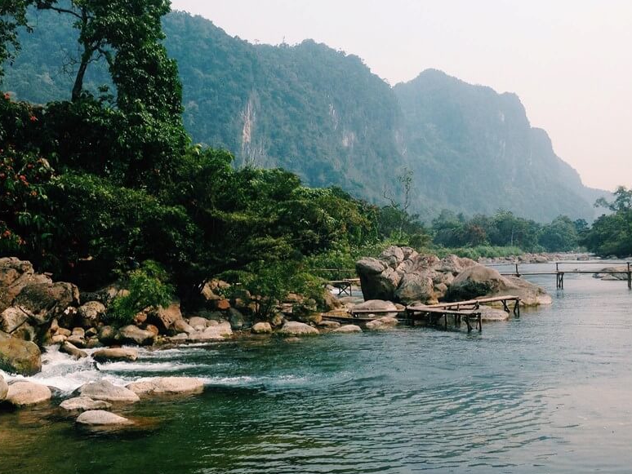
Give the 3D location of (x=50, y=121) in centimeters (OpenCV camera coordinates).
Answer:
(-1058, -460, 2322)

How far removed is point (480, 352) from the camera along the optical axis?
1838cm

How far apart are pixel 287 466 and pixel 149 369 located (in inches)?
336

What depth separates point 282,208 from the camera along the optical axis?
90.7 feet

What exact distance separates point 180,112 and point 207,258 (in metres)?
7.79

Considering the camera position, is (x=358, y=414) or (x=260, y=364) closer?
(x=358, y=414)

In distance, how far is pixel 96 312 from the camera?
67.5 feet

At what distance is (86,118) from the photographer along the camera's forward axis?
76.0 feet

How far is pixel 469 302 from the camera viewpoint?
29.4 metres

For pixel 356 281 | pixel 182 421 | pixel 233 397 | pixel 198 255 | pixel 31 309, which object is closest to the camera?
pixel 182 421

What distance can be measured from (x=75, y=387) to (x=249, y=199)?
1428cm

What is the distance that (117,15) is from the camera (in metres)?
23.8

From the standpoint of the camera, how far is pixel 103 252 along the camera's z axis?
73.1ft

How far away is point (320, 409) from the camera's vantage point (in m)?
11.6

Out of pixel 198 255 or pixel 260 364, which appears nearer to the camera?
pixel 260 364

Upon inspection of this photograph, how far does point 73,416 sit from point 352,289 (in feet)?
122

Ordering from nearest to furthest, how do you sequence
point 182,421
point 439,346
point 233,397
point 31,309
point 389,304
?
point 182,421
point 233,397
point 31,309
point 439,346
point 389,304

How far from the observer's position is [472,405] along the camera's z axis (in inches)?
460

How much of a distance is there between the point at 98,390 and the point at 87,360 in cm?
465

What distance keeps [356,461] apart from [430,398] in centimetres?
432

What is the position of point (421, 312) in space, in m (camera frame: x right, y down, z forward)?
(4.97, 3.55, 27.50)

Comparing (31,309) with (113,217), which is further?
(113,217)

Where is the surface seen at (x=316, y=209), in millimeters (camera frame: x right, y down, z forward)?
(12, -1323, 28224)
